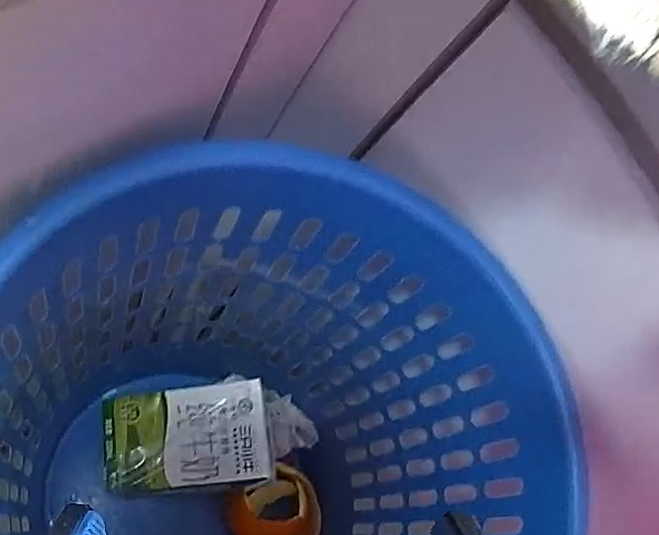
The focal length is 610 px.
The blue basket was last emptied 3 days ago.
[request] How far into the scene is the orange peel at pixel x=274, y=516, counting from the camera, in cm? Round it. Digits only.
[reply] 40
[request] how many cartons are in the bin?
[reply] There is one carton in the bin.
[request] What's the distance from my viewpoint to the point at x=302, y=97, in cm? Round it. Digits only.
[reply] 29
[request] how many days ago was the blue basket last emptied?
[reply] It was last emptied 3 days ago.
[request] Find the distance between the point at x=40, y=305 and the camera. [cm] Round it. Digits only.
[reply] 21
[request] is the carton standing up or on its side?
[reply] lying on its side
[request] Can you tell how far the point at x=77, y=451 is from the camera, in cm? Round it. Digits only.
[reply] 37
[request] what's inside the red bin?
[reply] The bin is blue, not red; it holds a carton, orange peel and something crumpled and white.
